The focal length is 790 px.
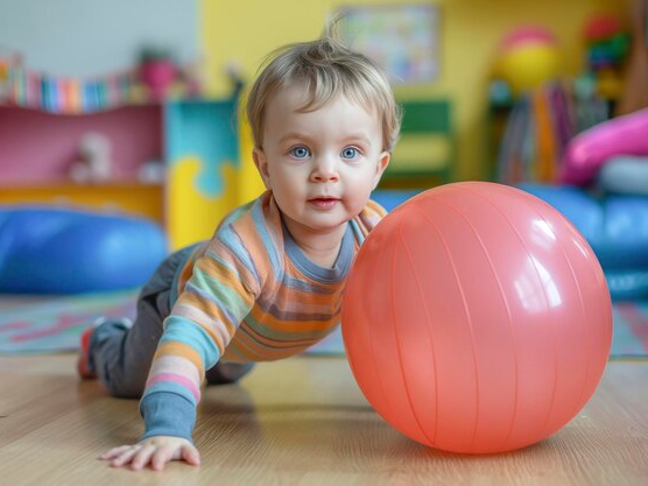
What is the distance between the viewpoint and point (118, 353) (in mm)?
1530

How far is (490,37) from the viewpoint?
5056 mm

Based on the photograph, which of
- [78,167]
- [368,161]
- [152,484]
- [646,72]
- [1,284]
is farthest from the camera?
[78,167]

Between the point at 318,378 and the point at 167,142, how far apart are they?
3.47 m

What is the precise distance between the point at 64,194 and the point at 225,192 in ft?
4.04

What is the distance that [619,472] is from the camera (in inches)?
39.4

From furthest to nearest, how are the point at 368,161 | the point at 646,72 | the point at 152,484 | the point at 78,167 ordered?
1. the point at 78,167
2. the point at 646,72
3. the point at 368,161
4. the point at 152,484

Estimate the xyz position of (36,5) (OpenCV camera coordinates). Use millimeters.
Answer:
(-1893, -1567, 5207)

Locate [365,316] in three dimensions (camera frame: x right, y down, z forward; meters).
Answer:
(0.05, 0.10, 1.04)

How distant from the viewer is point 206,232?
4.86 m

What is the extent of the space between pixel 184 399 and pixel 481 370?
396 millimetres

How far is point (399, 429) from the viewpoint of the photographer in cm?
109

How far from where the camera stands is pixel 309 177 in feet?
3.70

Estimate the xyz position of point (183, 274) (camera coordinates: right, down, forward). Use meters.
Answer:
(-0.23, 0.05, 1.32)

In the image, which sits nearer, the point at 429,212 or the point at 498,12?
the point at 429,212

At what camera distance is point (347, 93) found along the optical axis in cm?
113

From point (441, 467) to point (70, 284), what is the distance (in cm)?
267

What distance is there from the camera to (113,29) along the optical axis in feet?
17.0

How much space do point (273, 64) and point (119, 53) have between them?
4.29 m

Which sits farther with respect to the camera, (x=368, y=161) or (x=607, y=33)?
(x=607, y=33)

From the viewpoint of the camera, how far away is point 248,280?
115cm

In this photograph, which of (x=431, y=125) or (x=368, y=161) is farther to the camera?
(x=431, y=125)

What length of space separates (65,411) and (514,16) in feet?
14.3
